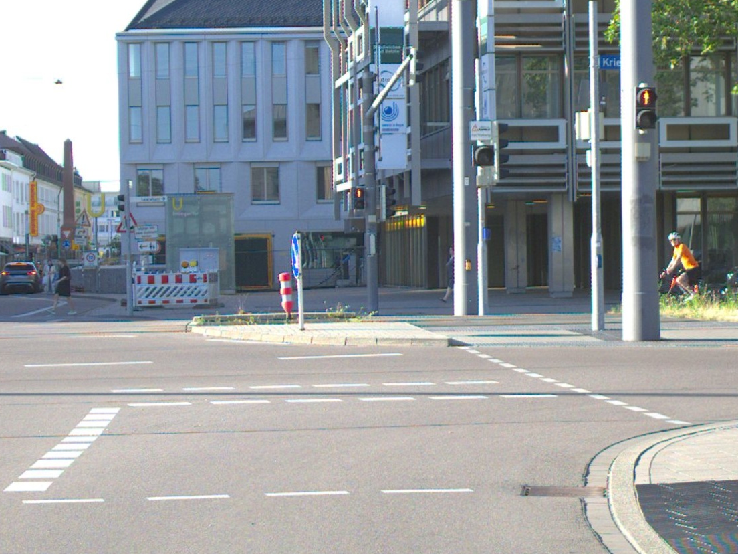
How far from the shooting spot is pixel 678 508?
13.0 metres

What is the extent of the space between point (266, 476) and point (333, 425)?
13.0 ft

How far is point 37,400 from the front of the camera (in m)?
21.3

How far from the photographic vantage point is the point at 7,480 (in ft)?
46.8

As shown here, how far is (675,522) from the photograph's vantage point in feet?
39.9

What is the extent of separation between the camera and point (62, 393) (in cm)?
2208

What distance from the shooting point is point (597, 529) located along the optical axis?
12.0 metres

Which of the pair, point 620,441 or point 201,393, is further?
point 201,393

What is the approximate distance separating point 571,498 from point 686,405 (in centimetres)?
716

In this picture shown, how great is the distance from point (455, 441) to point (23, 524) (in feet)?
17.8

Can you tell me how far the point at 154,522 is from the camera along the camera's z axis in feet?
40.1

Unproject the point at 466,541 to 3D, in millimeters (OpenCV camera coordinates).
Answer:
(494, 1320, 11524)

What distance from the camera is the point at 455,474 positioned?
14608 mm

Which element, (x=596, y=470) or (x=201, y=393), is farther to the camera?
(x=201, y=393)

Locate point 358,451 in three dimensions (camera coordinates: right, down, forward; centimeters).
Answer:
(-7, 122, 1613)

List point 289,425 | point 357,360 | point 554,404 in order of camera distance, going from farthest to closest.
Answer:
1. point 357,360
2. point 554,404
3. point 289,425

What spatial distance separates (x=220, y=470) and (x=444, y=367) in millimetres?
10530

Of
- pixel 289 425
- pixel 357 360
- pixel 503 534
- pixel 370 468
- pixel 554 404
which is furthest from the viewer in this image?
pixel 357 360

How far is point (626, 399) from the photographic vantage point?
69.5 ft

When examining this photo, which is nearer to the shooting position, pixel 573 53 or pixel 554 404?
pixel 554 404

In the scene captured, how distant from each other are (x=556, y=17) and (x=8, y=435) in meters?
49.3

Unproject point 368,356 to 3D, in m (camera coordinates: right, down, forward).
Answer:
(0.00, 0.93, 26.99)

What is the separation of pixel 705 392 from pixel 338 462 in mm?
7425
